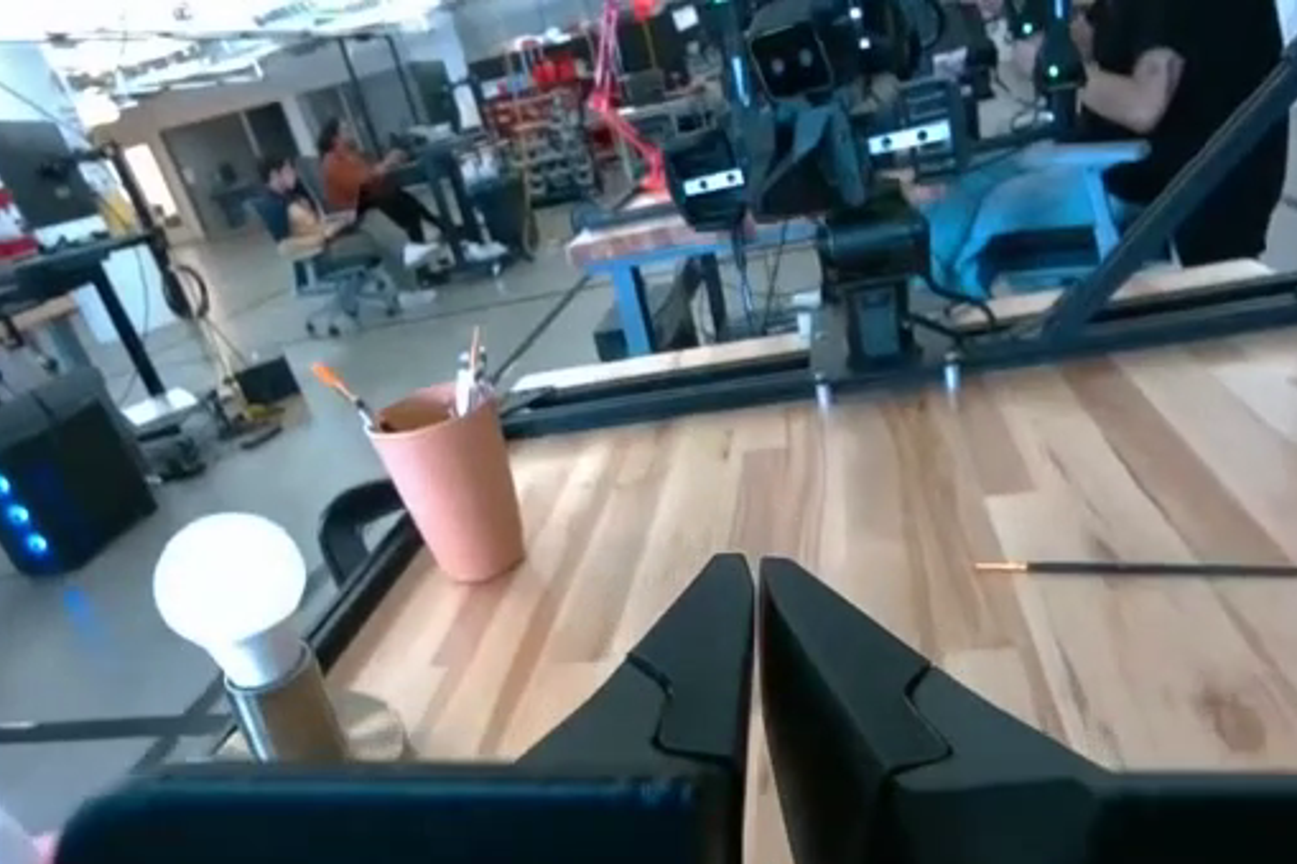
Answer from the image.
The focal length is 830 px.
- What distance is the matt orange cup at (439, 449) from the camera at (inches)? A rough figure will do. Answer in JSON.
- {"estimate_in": 20}
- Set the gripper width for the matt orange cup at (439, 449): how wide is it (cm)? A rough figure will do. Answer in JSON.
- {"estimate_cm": 7}
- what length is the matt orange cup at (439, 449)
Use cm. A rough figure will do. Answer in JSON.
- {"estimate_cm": 13}
